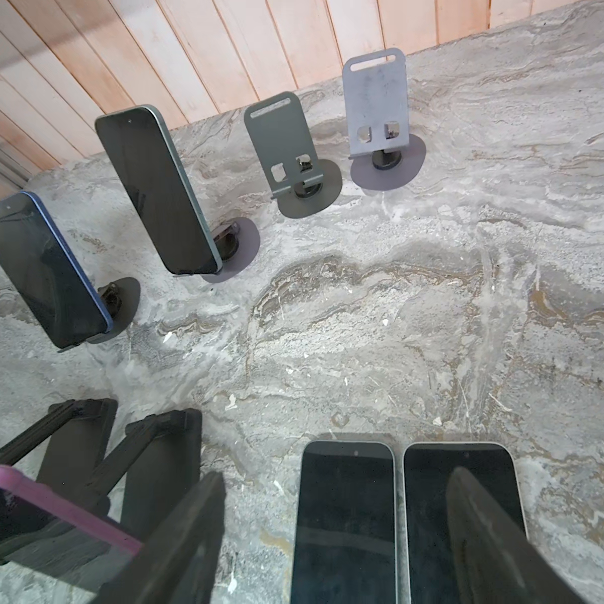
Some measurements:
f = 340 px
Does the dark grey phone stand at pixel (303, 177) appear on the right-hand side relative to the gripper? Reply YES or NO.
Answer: NO
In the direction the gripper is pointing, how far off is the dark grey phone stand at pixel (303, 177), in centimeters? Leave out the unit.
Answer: 30.6
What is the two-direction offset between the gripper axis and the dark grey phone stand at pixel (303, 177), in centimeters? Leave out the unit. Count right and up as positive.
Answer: (-4.1, 3.6)
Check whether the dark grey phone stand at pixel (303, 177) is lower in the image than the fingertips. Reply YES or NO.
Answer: NO
